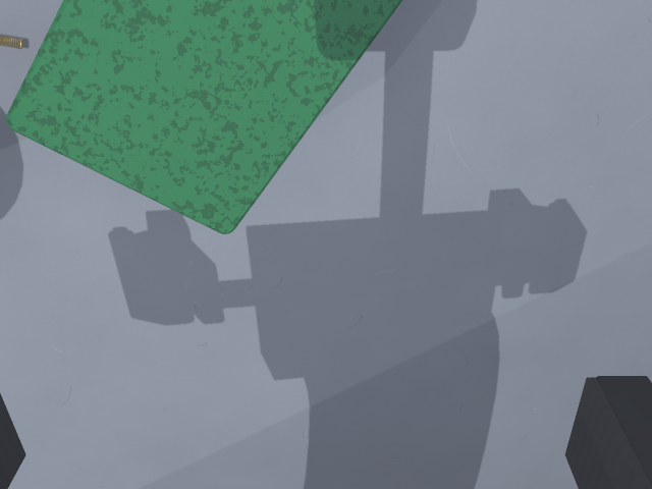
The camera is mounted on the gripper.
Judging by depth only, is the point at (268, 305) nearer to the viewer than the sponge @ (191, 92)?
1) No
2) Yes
1
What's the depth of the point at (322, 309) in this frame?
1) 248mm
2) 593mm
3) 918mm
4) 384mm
1
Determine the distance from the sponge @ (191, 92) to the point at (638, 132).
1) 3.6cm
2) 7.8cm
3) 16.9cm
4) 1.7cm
3
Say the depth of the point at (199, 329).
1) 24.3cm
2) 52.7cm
1
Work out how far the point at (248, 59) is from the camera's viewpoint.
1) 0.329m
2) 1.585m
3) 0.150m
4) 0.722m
3
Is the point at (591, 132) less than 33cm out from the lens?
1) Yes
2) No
1
